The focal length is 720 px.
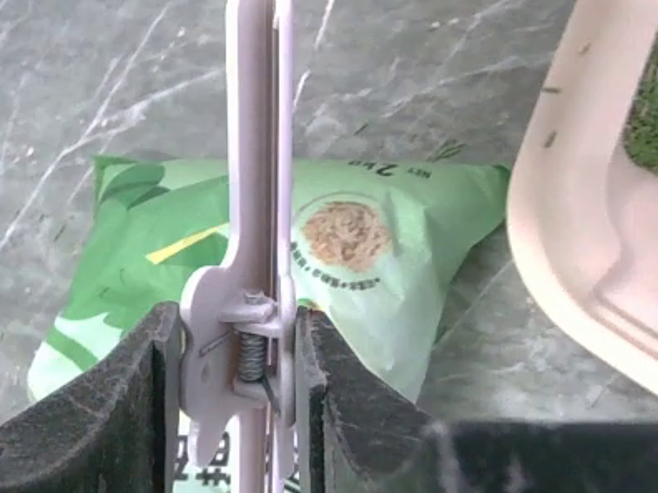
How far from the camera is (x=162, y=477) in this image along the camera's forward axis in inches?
4.36

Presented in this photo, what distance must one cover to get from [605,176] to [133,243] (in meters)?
0.22

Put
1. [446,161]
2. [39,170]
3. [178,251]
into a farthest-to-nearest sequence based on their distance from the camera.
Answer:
[39,170] → [446,161] → [178,251]

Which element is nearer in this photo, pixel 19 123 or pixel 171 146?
pixel 171 146

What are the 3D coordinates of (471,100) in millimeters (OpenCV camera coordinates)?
(79, -83, 412)

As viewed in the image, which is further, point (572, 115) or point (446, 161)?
point (446, 161)

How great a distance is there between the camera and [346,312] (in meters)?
0.32

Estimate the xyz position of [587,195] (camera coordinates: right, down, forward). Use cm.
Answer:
(9.9, -2.0, 28.7)

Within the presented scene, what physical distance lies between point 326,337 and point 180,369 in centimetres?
3.0

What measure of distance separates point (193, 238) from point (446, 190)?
0.12m

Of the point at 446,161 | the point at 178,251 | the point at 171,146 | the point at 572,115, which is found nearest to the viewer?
the point at 572,115

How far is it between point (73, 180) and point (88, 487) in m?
0.46

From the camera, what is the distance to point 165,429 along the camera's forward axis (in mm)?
115

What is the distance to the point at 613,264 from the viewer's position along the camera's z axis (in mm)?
283

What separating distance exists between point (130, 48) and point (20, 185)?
0.13 m

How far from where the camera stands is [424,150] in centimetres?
41.7

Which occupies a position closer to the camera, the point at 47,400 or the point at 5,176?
the point at 47,400

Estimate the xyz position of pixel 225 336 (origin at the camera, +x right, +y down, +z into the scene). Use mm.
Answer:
(-22, 19, 151)

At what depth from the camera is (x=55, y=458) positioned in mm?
73

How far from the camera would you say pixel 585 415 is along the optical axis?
14.55 inches

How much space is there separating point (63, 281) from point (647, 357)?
36.6cm

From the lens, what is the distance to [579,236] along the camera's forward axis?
287 mm

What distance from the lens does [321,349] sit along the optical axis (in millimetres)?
118
